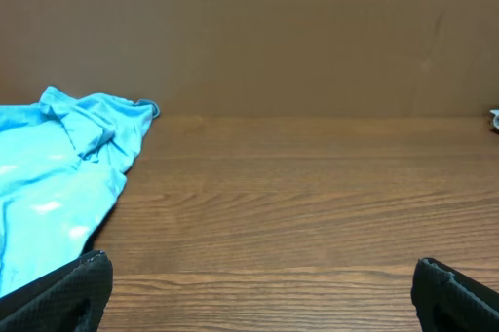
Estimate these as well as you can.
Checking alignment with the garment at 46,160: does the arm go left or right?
Left.

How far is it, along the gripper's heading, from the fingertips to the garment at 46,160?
10.7 inches.

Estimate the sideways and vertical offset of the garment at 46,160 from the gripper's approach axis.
10.6 inches left / 3.9 inches down.

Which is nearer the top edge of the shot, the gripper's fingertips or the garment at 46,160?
The garment at 46,160.

